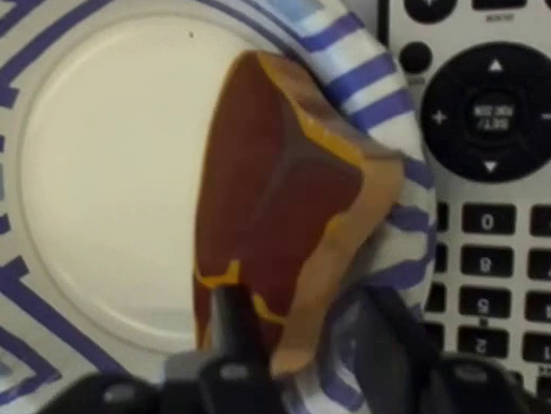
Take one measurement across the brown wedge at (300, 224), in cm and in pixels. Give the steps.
Physical span ≈ 3.8 cm
Endpoints: (201, 185), (358, 248)
Span in the image = √((358 − 201)² + (248 − 185)²) = 169 px
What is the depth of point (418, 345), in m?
0.137
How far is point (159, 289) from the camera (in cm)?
23.5
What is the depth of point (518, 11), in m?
0.153
